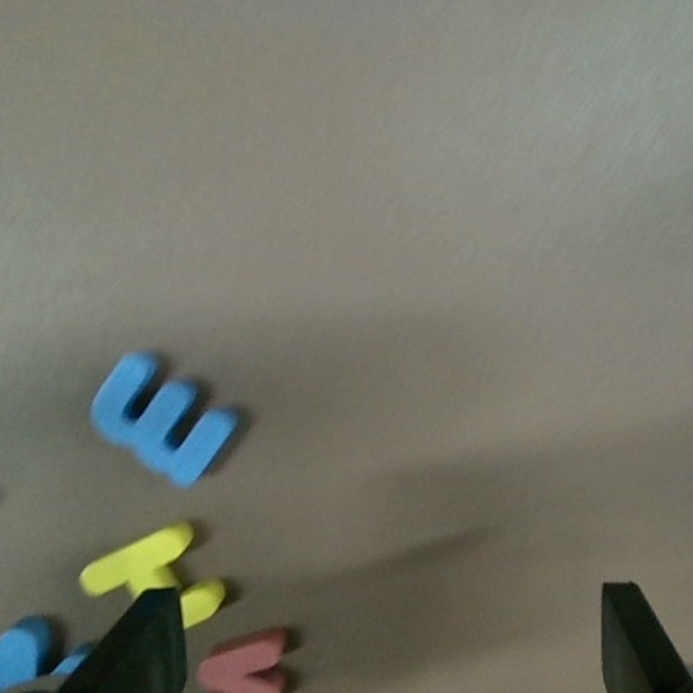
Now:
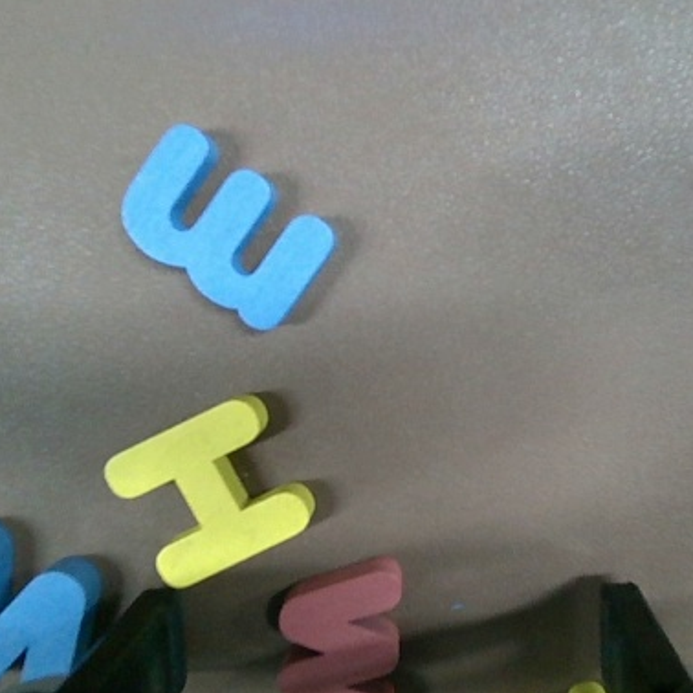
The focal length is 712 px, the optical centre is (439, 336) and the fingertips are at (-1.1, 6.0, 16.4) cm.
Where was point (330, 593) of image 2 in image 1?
[233, 654]
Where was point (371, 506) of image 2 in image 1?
[263, 595]
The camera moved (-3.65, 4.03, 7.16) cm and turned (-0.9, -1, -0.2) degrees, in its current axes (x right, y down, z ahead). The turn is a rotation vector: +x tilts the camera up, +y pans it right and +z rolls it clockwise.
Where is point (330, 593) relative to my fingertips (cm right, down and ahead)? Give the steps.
Same point in image 1: (233, 654)
Lens distortion: small
Corrected for the turn = (233, 654) rotated by (0.9, 1, 0.2) degrees = (247, 638)
Parallax in x = 247 − 330 = -83 px
Pixels from centre = 247 − 439 = -192 px
Depth = (focal length × move right − pixels from centre × move ahead) / parallax = (712 × (-3.65) − (-192) × 7.16) / (-83) = (-2598.8 − (-1374.72)) / (-83) = -1224.08 / (-83) = 14.7 cm
Right of the camera = (x − centre x) × depth / focal length = (330 − 439) × 14.7 / 712 = -2.3 cm
Down from the camera = (y − centre y) × depth / focal length = (593 − 336) × 14.7 / 712 = 5.3 cm
From the fingertips = (right, down, depth) − fingertips = (-2.3, 5.3, 14.7) − (-1.1, 6.0, 16.4) = (-1.2, -0.7, -1.7) cm
If I closed now, would that point be between the fingertips? yes
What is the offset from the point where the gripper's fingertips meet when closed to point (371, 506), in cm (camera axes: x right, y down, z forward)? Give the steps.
Same point in image 1: (263, 595)
Lens distortion: small
Corrected for the turn = (263, 595) rotated by (0.9, 1, 0.2) degrees = (276, 581)
Parallax in x = 276 − 371 = -95 px
Pixels from centre = 276 − 439 = -163 px
Depth = (focal length × move right − pixels from centre × move ahead) / parallax = (712 × (-3.65) − (-163) × 7.16) / (-95) = (-2598.8 − (-1167.08)) / (-95) = -1431.72 / (-95) = 15.1 cm
Right of the camera = (x − centre x) × depth / focal length = (371 − 439) × 15.1 / 712 = -1.4 cm
Down from the camera = (y − centre y) × depth / focal length = (506 − 336) × 15.1 / 712 = 3.6 cm
From the fingertips = (right, down, depth) − fingertips = (-1.4, 3.6, 15.1) − (-1.1, 6.0, 16.4) = (-0.3, -2.4, -1.3) cm
If I closed now, would that point be between the fingertips? no
